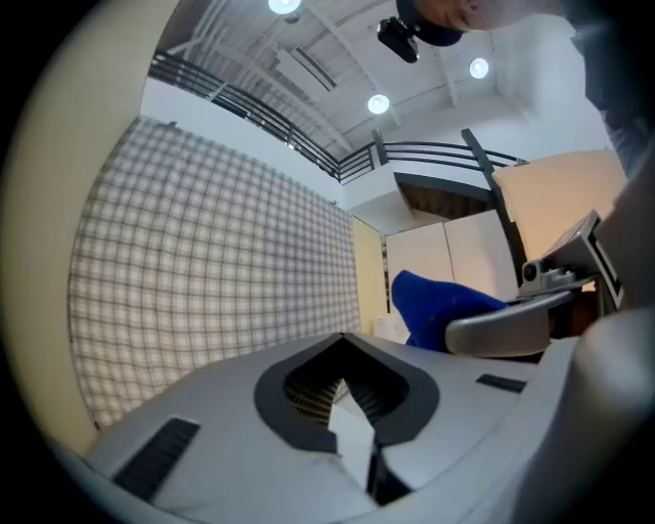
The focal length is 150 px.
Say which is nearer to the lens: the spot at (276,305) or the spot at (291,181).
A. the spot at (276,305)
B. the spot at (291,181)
A

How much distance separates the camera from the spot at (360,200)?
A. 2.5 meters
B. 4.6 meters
A

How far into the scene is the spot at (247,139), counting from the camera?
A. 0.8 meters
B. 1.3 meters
B

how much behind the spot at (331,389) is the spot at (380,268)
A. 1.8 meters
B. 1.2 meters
A

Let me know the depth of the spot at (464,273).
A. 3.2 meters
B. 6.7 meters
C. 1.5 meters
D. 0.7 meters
C

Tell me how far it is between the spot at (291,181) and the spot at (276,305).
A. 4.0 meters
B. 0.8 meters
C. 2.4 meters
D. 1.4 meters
B

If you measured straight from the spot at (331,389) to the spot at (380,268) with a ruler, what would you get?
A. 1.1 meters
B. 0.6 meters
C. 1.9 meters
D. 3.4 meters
C

